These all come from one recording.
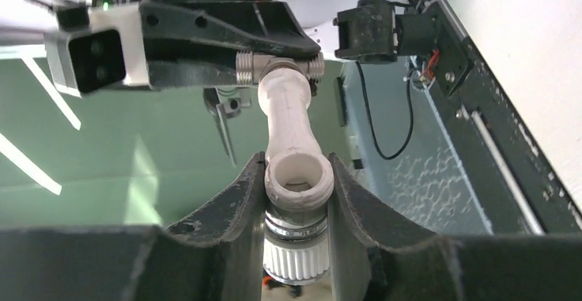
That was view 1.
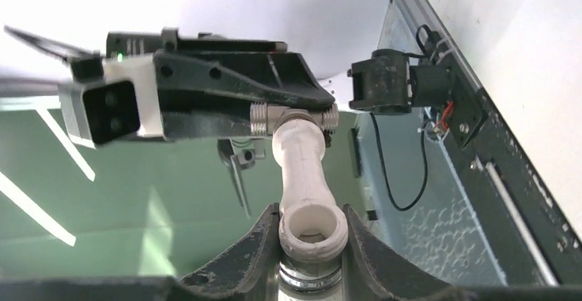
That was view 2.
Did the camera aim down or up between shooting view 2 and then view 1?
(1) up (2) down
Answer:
2
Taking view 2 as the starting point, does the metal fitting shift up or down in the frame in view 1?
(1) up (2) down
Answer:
1
